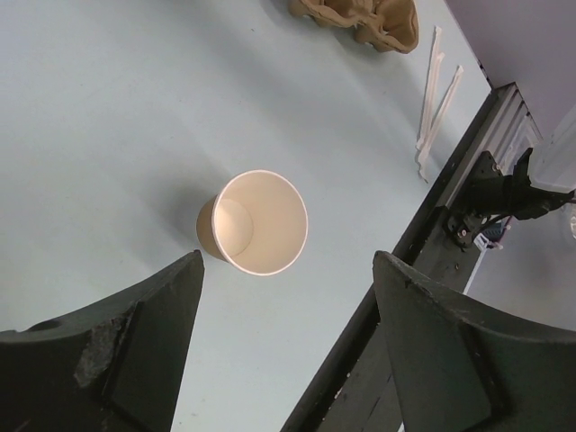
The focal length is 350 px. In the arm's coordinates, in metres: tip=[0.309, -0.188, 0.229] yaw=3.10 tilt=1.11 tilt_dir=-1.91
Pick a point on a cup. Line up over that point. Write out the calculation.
Cup: at (255, 222)
Spot straight below the gripper: (173, 265)
Error right in the picture ~ 0.084 m
Error up in the picture ~ 0.047 m
Picture right, in the arm's axes = (cos(yaw), sin(yaw)) = (cos(3.10), sin(3.10)) = (-0.999, 0.042)
Picture up, in the arm's axes = (-sin(yaw), cos(yaw)) = (-0.042, -0.999)
Move = error right * picture right + error up * picture up = 0.084 * (-0.999, 0.042) + 0.047 * (-0.042, -0.999) = (-0.086, -0.043) m
Target = tip + move = (0.309, -0.188) + (-0.086, -0.043) = (0.223, -0.231) m
Length of the move = sqrt((-0.086)**2 + (-0.043)**2) = 0.096 m
Lined up to begin with (within 0.02 m)? 0.096 >= 0.02, so no
